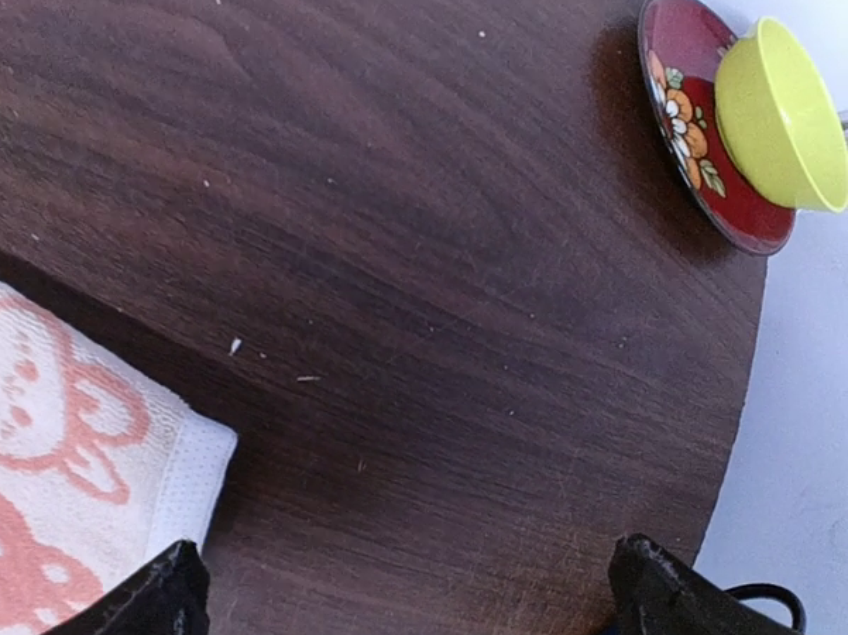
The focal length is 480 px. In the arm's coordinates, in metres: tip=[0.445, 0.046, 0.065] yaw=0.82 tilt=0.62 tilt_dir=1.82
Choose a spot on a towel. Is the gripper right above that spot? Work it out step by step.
Towel: pixel (81, 467)
Where the gripper would land: (350, 507)
Gap right in the picture ≈ -0.079 m
Gap up in the picture ≈ 0.017 m
Picture right, in the arm's axes = (cos(yaw), sin(yaw)) = (cos(0.82), sin(0.82)) = (0.682, 0.731)
Picture up, in the arm's axes = (-sin(yaw), cos(yaw)) = (-0.731, 0.682)
Move = gap right × picture right + gap up × picture up = -0.079 × (0.682, 0.731) + 0.017 × (-0.731, 0.682) = (-0.066, -0.046) m
New position = tip + move = (0.445, 0.046) + (-0.066, -0.046) = (0.379, 0.000) m
Distance to move = √((-0.066)² + (-0.046)²) = 0.080 m
Lined up (within 0.02 m)? 0.080 ≥ 0.02, so no
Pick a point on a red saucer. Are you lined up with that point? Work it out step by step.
Red saucer: pixel (683, 38)
Where the gripper would land: (350, 507)
Gap right in the picture ≈ 0.180 m
Gap up in the picture ≈ 0.215 m
Picture right, in the arm's axes = (cos(yaw), sin(yaw)) = (cos(0.82), sin(0.82)) = (0.682, 0.731)
Picture up, in the arm's axes = (-sin(yaw), cos(yaw)) = (-0.731, 0.682)
Move = gap right × picture right + gap up × picture up = 0.180 × (0.682, 0.731) + 0.215 × (-0.731, 0.682) = (-0.034, 0.278) m
New position = tip + move = (0.445, 0.046) + (-0.034, 0.278) = (0.411, 0.324) m
Distance to move = √((-0.034)² + 0.278²) = 0.280 m
Lined up (within 0.02 m)? 0.280 ≥ 0.02, so no
